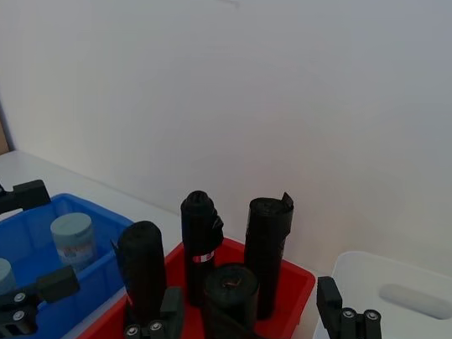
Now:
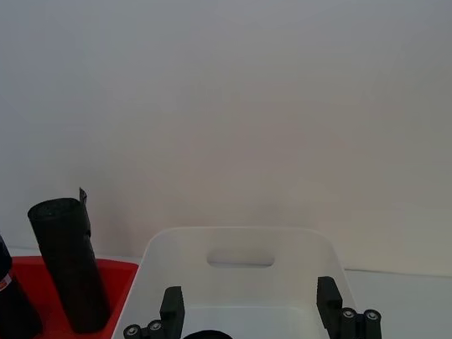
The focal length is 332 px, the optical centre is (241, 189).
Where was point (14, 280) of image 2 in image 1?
[214, 255]
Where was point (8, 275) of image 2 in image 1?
[214, 251]
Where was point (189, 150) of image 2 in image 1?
[388, 182]
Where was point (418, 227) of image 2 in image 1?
out of view
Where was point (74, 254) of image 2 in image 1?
[272, 250]
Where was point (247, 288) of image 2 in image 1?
[412, 333]
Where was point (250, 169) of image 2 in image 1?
[447, 216]
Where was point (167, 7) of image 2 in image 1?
[420, 47]
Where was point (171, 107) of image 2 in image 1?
[385, 139]
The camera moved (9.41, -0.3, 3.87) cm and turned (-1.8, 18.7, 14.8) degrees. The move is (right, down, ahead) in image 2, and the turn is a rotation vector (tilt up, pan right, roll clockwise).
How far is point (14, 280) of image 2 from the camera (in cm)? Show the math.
Match in image 1: (214, 255)
Lens distortion: small
With the camera's turn undone = (214, 255) rotated by (1.8, -18.7, -14.8) degrees = (118, 268)
Disparity in x = 118 - 14 = 104 px
Pixels from centre = 118 - 241 = -123 px
Depth = (focal length * move right - pixels from centre * move ahead) / disparity = (332 * 9.41 - (-123) * 3.87) / 104 = (3124.12 - (-476.01)) / 104 = 3600.13 / 104 = 34.6 cm
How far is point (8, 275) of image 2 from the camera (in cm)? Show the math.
Match in image 1: (214, 251)
Lens distortion: small
With the camera's turn undone = (214, 251) rotated by (1.8, -18.7, -14.8) degrees = (117, 264)
Disparity in x = 117 - 8 = 109 px
Pixels from centre = 117 - 241 = -124 px
Depth = (focal length * move right - pixels from centre * move ahead) / disparity = (332 * 9.41 - (-124) * 3.87) / 109 = (3124.12 - (-479.88)) / 109 = 3604 / 109 = 33.1 cm
